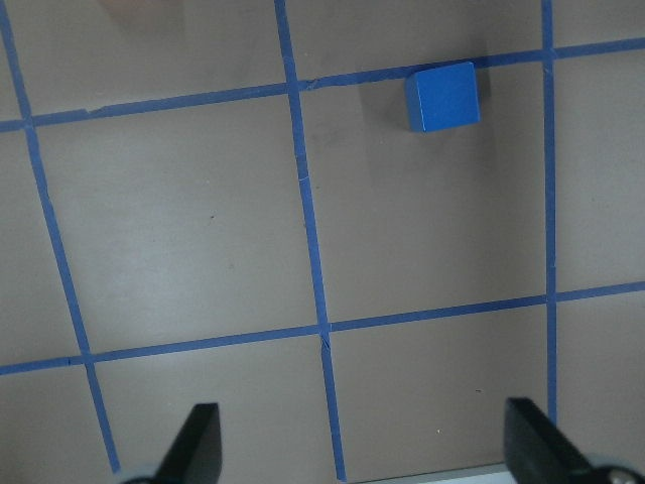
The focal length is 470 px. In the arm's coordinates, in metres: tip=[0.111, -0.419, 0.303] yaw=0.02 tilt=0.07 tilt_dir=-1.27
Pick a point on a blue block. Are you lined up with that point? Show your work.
Blue block: pixel (441, 93)
Going straight down, the gripper lands at: (331, 250)
Error right in the image ≈ 0.092 m
Error up in the image ≈ 0.141 m
Image right, in the arm's axes = (cos(yaw), sin(yaw)) = (cos(0.02), sin(0.02)) = (1.000, 0.020)
Image up, in the arm's axes = (-sin(yaw), cos(yaw)) = (-0.020, 1.000)
Move = error right · image right + error up · image up = 0.092 · (1.000, 0.020) + 0.141 · (-0.020, 1.000) = (0.089, 0.143) m
New position = tip + move = (0.111, -0.419) + (0.089, 0.143) = (0.200, -0.276) m
Length of the move = √(0.089² + 0.143²) = 0.168 m
Lined up (within 0.02 m)? 0.168 ≥ 0.02, so no
